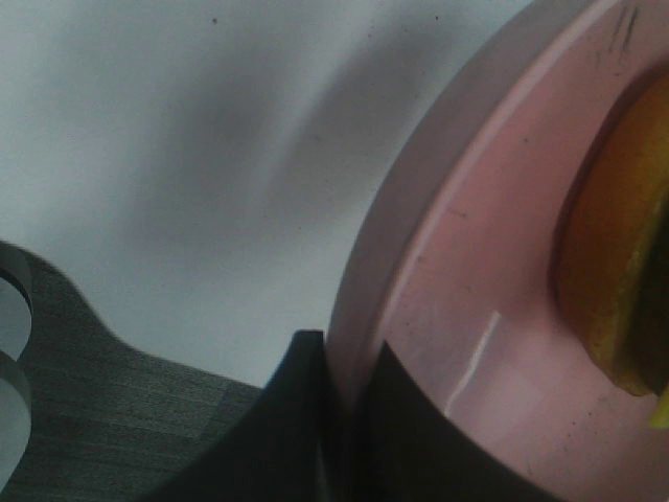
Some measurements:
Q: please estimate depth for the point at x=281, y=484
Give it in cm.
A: Approximately 6.2 cm.
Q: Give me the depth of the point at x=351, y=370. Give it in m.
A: Roughly 0.091 m from the viewpoint.
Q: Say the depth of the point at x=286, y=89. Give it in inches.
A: I'd say 7.5 in.
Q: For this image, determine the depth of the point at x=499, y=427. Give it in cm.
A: That's 15.2 cm.
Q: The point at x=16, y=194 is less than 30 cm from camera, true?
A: yep
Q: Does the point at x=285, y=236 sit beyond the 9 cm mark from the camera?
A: yep
